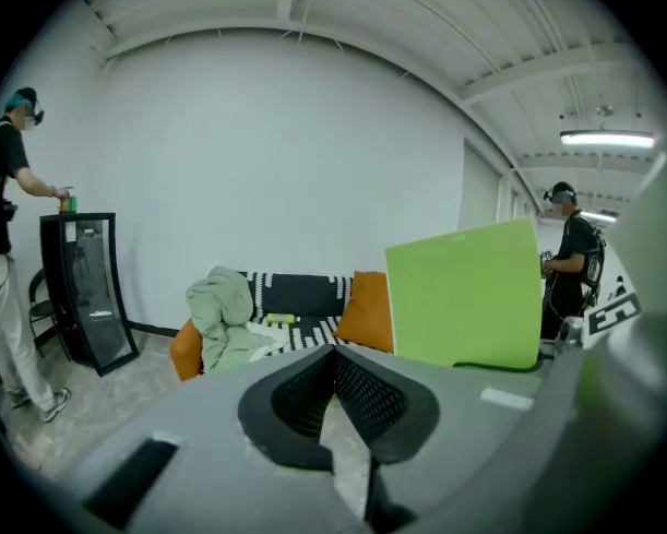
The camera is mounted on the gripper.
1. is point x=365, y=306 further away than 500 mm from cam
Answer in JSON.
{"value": true}
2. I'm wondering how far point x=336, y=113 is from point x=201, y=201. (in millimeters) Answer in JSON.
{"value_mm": 1243}
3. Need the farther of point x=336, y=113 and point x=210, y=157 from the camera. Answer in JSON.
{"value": "point x=336, y=113"}
